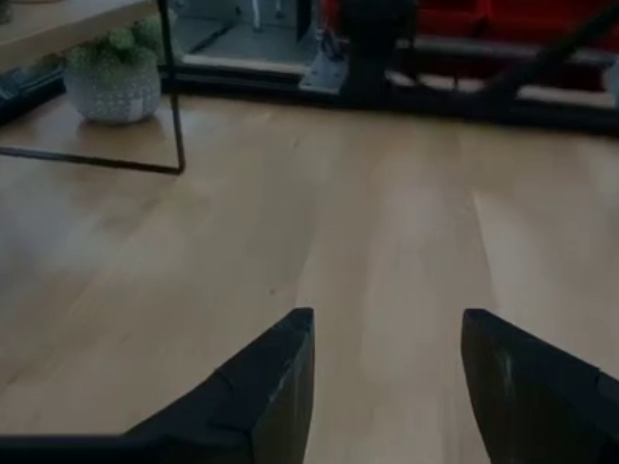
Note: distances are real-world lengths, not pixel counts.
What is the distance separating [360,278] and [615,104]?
0.497 m

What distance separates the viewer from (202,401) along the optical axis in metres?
0.067

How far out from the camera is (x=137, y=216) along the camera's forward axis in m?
0.389

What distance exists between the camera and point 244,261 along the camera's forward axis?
1.129 feet

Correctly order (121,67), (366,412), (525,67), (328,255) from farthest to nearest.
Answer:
1. (525,67)
2. (121,67)
3. (328,255)
4. (366,412)

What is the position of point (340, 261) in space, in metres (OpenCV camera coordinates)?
(0.022, 0.020, 0.347)

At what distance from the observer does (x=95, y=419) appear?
236 mm

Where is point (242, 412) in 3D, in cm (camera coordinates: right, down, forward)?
(-0.8, 2.3, 6.3)

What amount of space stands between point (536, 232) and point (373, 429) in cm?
23.5

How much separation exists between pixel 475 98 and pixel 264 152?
26.6 centimetres

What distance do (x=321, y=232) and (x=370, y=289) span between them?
0.241ft

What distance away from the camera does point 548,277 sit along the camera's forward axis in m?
0.338

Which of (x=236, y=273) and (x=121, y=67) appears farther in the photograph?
(x=121, y=67)

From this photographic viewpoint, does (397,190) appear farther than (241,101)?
No

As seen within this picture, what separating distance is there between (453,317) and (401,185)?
0.173 m

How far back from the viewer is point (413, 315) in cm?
30.2

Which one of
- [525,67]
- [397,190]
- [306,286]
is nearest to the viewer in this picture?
[306,286]

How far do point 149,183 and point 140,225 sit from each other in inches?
2.67

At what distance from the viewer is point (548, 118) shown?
571mm

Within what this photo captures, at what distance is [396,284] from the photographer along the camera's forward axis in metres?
0.327

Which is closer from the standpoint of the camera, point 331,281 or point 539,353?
point 539,353

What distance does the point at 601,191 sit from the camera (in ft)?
1.478

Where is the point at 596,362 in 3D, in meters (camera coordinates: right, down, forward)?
(0.163, 0.074, 0.271)
